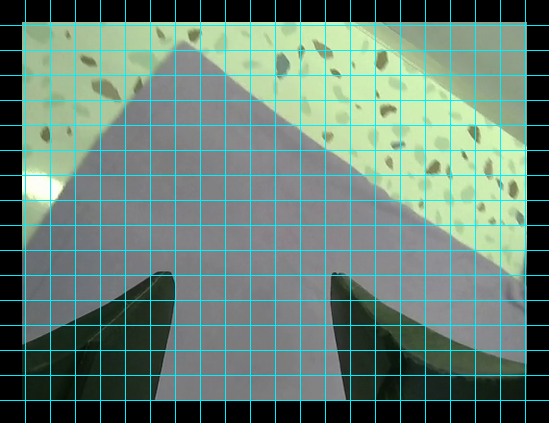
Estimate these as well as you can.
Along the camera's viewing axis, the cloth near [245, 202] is 30.4 centimeters out.
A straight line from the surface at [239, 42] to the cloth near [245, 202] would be 12.9 centimeters long.
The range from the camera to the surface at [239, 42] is 31.1 centimeters.
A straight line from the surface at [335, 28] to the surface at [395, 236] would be 19.4 centimeters long.
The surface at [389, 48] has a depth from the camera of 36.8 centimeters.
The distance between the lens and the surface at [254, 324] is 29.9 centimeters.
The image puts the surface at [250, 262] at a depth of 30.2 centimeters.
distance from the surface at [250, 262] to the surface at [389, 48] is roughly 24.2 centimeters
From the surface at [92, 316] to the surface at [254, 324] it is 21.3 centimeters.
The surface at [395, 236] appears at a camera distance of 35.4 centimeters.
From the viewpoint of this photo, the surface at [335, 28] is 34.5 centimeters away.
